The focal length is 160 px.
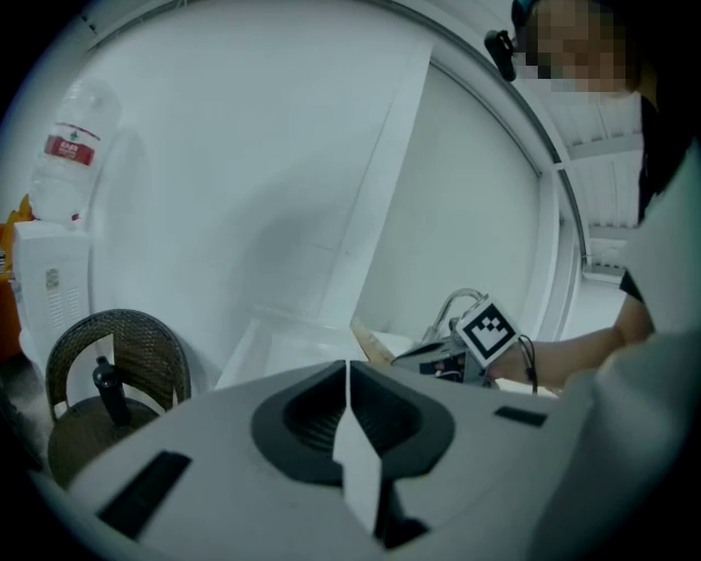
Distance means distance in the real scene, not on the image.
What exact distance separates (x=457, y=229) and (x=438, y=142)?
0.445 metres

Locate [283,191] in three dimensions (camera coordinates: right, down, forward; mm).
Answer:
(-167, -219, 365)

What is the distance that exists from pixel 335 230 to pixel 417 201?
437 millimetres

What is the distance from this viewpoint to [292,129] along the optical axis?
1.117ft

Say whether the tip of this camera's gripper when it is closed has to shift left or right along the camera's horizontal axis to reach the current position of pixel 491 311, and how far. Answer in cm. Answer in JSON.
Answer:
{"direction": "right", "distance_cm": 16.6}

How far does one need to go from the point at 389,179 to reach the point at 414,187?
268mm

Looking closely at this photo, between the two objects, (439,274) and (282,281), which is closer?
(282,281)

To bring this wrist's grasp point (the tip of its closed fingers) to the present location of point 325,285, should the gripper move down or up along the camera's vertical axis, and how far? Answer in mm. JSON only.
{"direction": "up", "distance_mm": 38}

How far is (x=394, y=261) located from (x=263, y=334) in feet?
1.685

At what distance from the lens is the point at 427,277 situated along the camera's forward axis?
68.7cm

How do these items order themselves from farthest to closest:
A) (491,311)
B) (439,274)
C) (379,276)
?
(439,274)
(379,276)
(491,311)

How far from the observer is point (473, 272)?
0.769 meters

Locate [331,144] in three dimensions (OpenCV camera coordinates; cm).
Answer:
(-5.2, -36.5, 37.1)

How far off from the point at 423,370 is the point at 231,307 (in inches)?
17.71

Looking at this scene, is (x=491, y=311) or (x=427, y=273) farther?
(x=427, y=273)

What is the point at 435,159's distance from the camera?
0.624 meters

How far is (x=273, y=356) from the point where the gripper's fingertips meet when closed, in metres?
0.256

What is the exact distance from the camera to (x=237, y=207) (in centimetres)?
34.4

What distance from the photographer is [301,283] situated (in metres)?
0.409

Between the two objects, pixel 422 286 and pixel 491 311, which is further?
pixel 422 286

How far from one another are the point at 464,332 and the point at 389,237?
1.622ft

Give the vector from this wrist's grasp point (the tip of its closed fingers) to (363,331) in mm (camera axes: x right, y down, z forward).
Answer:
(14, 40, 178)

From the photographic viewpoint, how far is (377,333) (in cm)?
51.7

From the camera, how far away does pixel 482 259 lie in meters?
0.780

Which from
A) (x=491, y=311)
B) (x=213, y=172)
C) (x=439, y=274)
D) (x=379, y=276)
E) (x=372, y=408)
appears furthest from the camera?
(x=439, y=274)

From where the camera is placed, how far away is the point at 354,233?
0.422 metres

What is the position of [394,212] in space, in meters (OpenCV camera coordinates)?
(0.173, -0.263, 0.608)
